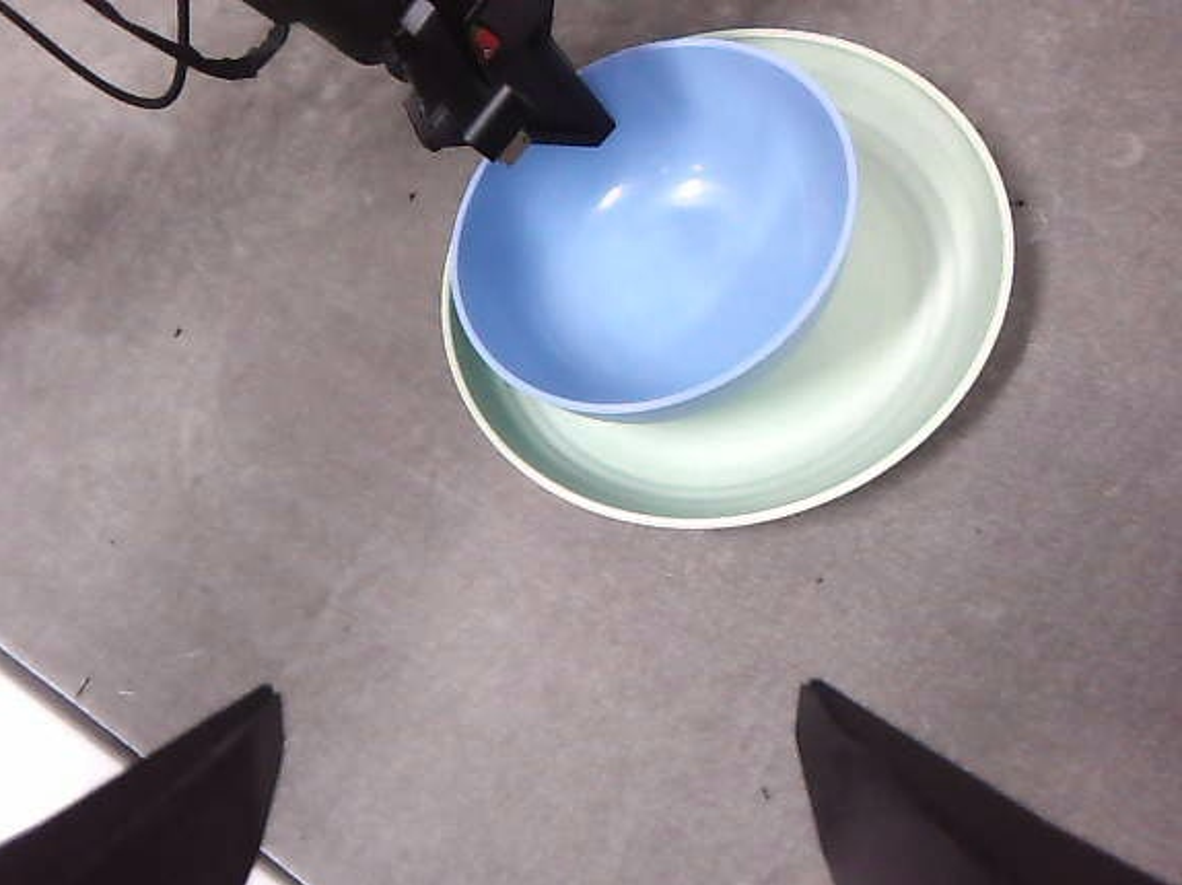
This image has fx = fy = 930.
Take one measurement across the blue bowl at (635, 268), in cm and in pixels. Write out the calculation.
Actual size ≈ 14.2 cm
Edge pixels: (503, 376), (813, 85)
Apparent size = √((813 - 503)² + (376 - 85)²) = 425 px
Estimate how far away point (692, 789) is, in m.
0.303
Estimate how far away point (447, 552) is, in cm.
35.3
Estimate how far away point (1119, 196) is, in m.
0.332
